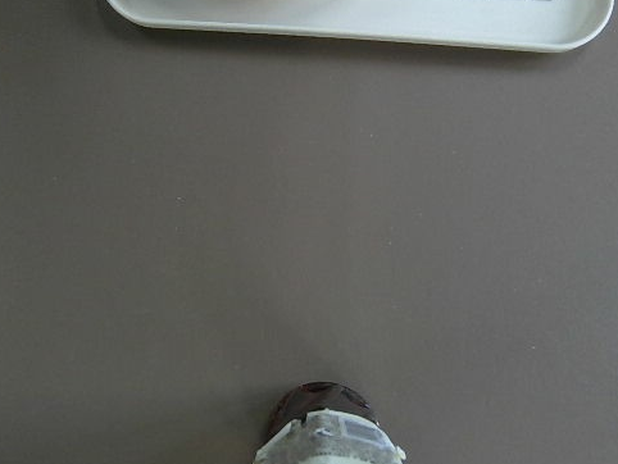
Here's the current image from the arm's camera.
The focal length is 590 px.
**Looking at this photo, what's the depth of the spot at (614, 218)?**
0.355 meters

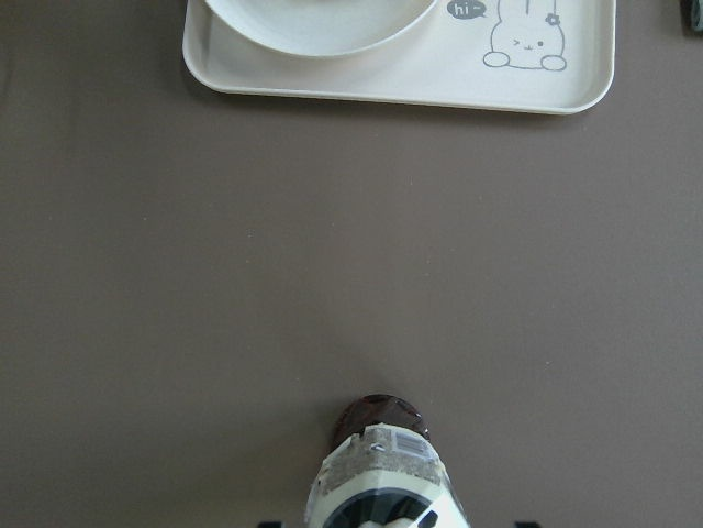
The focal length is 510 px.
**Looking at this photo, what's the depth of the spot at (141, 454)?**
0.351 meters

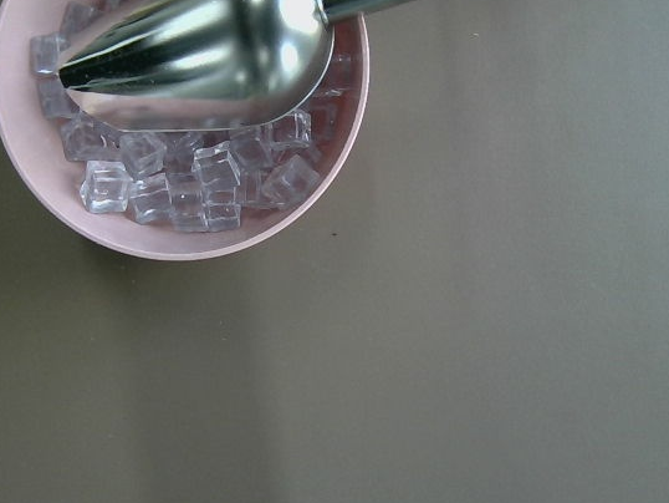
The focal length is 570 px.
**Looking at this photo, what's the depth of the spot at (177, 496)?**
0.395 meters

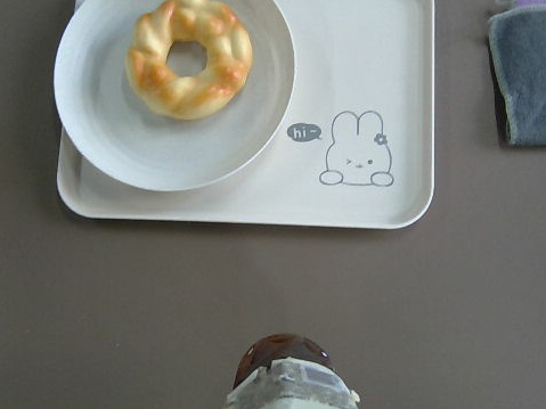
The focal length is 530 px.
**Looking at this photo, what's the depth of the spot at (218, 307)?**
0.423 meters

